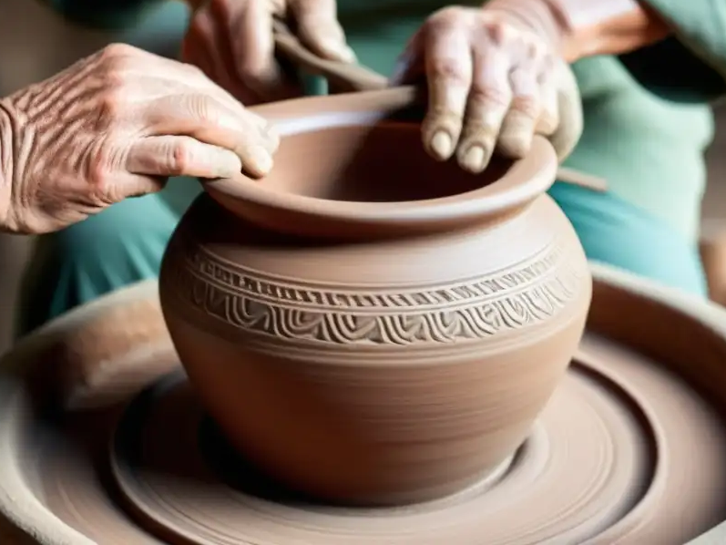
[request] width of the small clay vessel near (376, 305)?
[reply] About 250 millimetres.
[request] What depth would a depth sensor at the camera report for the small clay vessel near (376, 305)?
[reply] About 992 millimetres.
